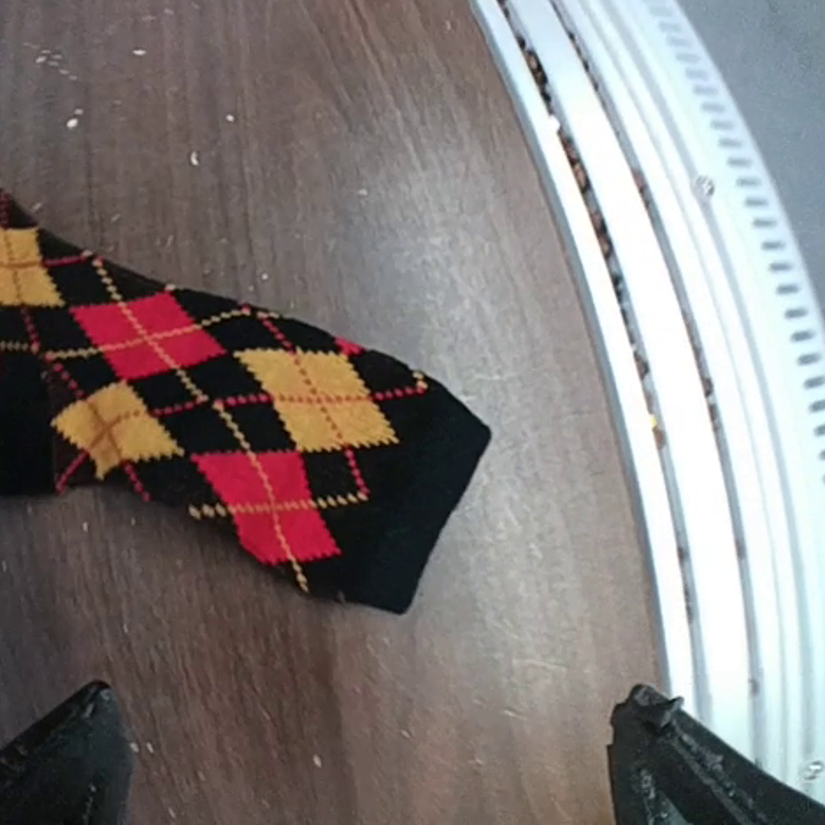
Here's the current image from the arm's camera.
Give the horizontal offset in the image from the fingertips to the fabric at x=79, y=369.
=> left 99 mm
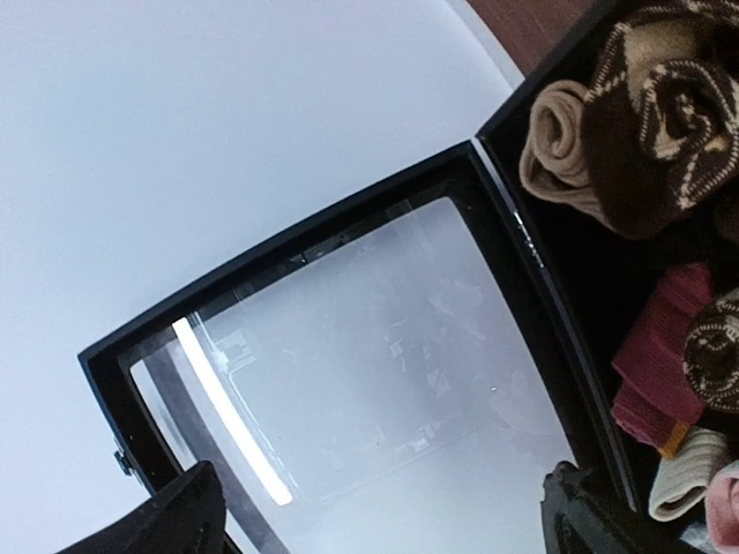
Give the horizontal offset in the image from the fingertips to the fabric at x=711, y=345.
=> right 98 mm
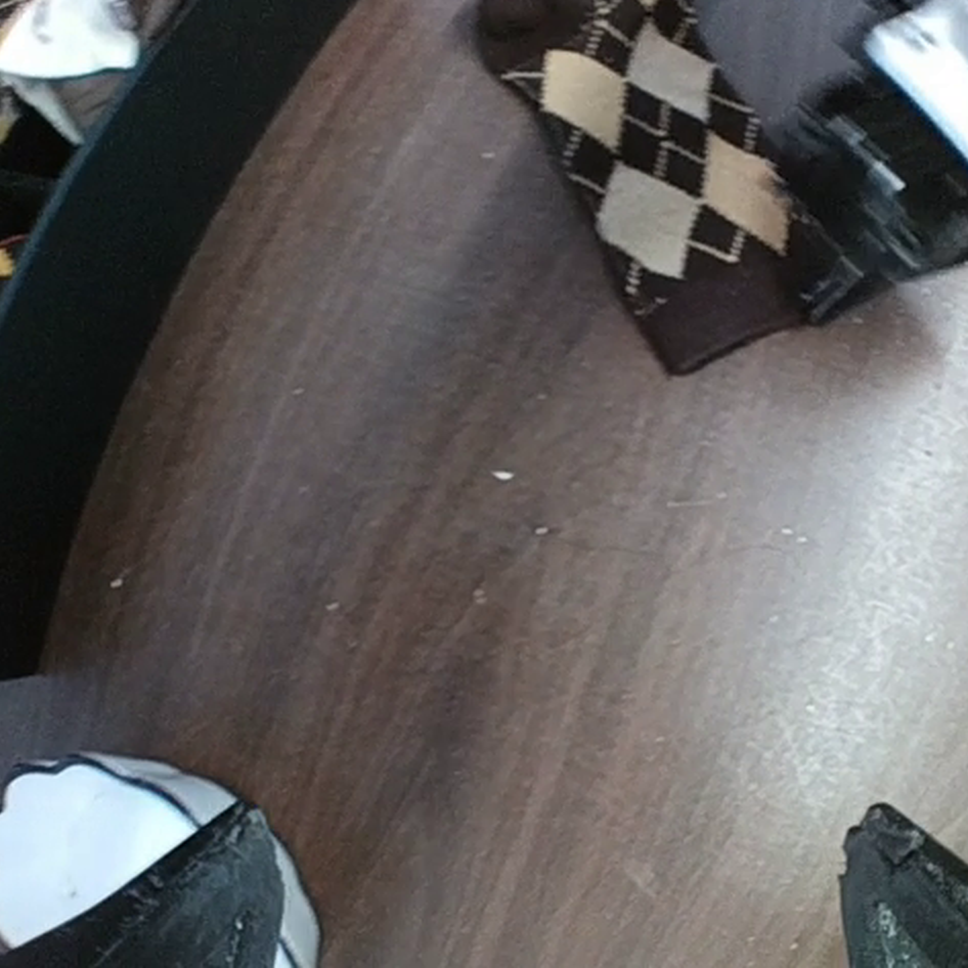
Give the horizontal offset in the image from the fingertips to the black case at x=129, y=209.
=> left 145 mm
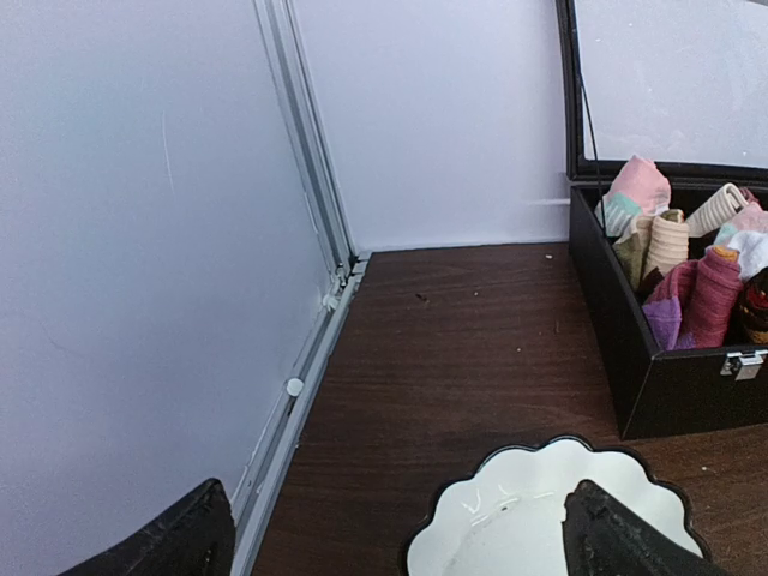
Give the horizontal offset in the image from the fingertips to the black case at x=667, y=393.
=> right 153 mm
